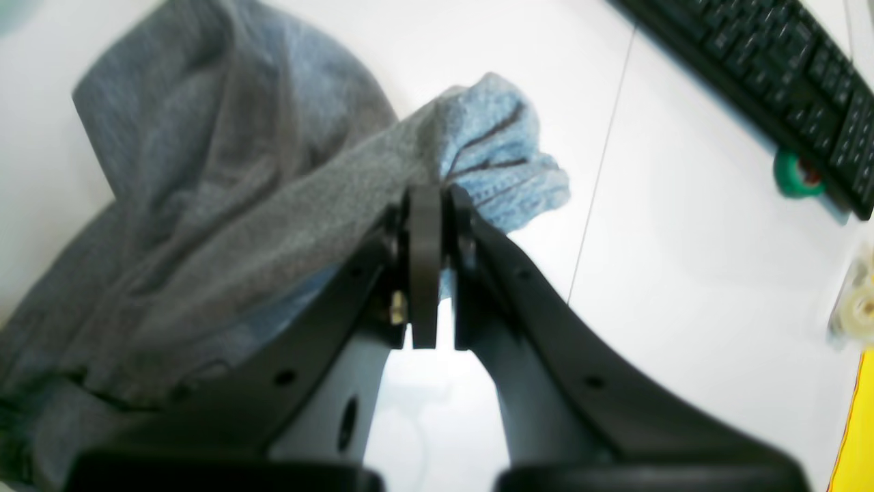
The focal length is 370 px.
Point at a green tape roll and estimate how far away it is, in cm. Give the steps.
Position in the image: (793, 175)
Edge pixels: (775, 155), (812, 197)
Size in the image = √((812 − 775)² + (197 − 155)²) = 56 px
Physical size ≈ 5.0 cm
Distance from the camera = focal length × physical size ÷ size in the image = 370 × 5.0 ÷ 56 = 33.0 cm
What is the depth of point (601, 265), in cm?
31.4
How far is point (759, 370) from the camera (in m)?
0.339
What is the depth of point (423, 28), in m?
0.298
